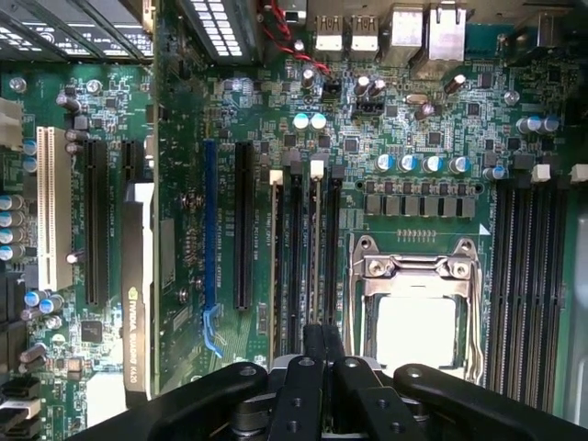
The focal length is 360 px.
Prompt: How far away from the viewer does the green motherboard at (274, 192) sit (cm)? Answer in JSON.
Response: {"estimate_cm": 17.2}

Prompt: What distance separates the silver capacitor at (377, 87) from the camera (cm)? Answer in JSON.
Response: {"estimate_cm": 18.6}

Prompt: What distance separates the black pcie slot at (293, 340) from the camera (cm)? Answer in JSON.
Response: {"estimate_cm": 20.1}

